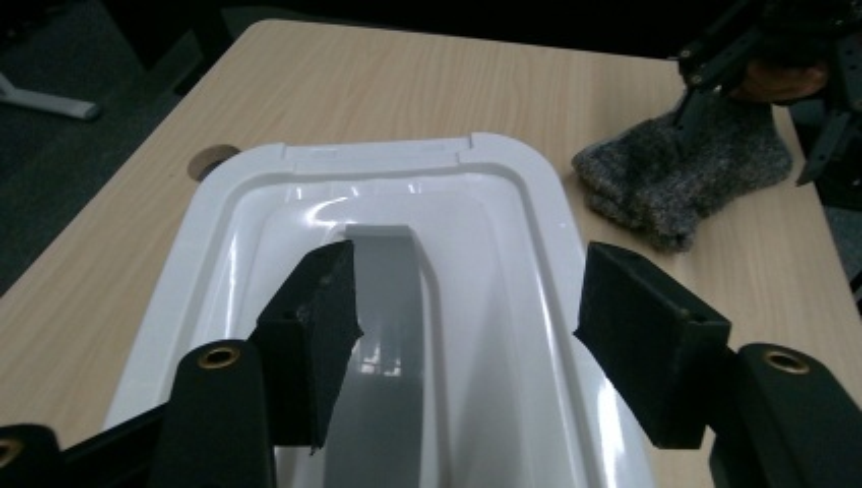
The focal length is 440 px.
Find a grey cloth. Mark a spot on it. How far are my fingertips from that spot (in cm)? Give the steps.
Where the fingertips would meet: pixel (468, 273), depth ≈ 11.4 cm
Grey cloth: pixel (657, 188), depth ≈ 30.7 cm
Forward = object depth - fingertip depth = 30.7 - 11.4 = 19.3 cm
Right of the fingertips ≈ 14.8 cm
Down from the fingertips ≈ -4.7 cm
Total distance = √(forward² + right² + down²) = √(19.3² + 14.8² + (-4.7)²) = 24.8 cm
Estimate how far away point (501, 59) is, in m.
0.484
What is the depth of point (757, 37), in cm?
27.7
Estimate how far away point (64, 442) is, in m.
0.265
